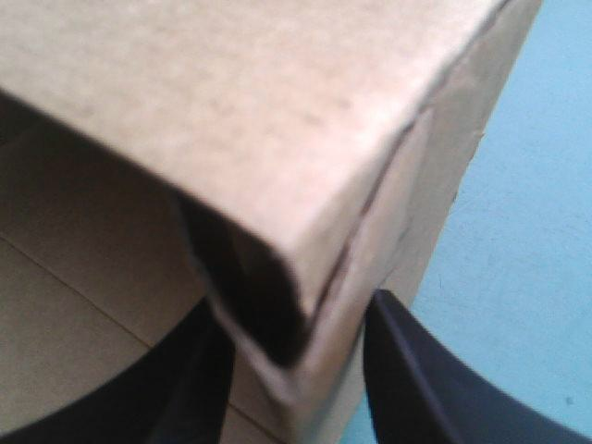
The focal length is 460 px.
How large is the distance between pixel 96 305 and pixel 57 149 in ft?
0.38

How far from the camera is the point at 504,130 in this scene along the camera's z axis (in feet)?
1.00

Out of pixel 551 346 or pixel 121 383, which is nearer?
pixel 121 383

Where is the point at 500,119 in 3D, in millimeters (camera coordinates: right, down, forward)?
(139, -55, 311)

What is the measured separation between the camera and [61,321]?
237 mm

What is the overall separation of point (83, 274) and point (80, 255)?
0.01 meters

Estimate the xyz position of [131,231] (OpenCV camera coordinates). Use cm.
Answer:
(-9.4, 1.8, 26.6)

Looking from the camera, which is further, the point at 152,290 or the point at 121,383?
the point at 152,290

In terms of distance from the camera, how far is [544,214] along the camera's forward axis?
0.27 metres

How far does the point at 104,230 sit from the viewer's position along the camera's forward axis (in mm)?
266

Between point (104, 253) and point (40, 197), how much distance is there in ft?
0.20

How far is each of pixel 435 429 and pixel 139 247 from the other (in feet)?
0.73

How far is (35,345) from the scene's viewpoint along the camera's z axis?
0.23m

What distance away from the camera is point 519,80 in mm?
330

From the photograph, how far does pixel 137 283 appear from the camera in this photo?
248 millimetres

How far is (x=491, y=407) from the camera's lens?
0.229 feet

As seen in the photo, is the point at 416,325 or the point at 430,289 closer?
the point at 416,325

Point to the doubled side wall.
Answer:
(278, 119)
